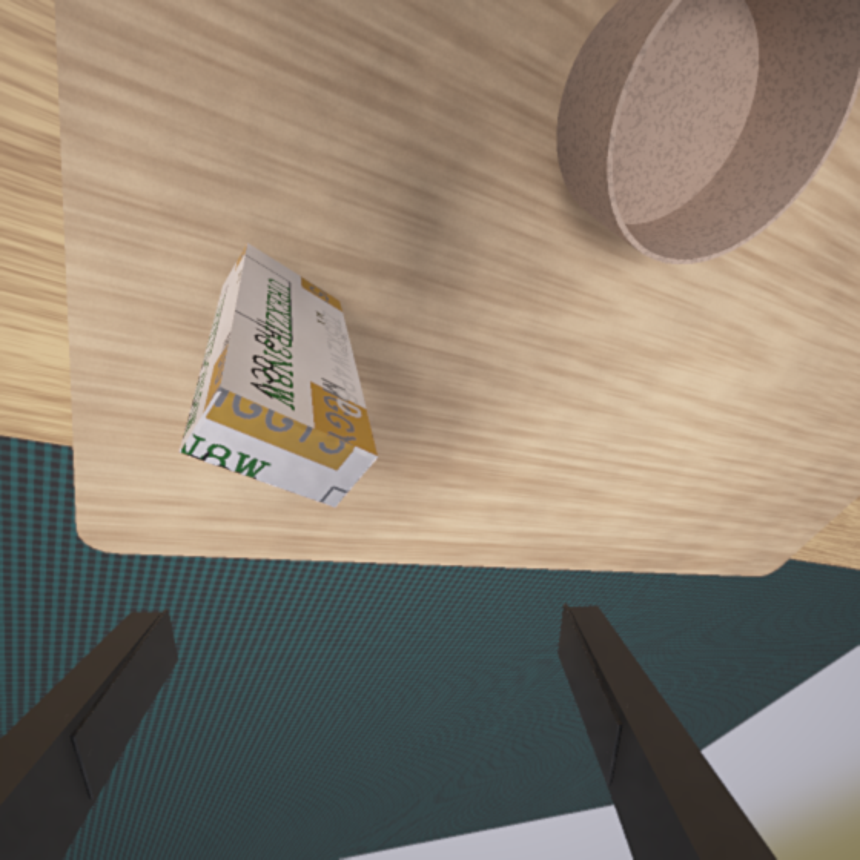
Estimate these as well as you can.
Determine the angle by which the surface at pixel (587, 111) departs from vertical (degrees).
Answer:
~5 deg
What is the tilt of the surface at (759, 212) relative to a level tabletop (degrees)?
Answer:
~86 deg
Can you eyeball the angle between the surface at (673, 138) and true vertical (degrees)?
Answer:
~90 deg
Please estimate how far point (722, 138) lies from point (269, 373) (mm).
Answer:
~176 millimetres
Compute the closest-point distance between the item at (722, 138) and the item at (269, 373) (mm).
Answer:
~86 millimetres
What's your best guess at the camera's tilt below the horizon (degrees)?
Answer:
~50 deg
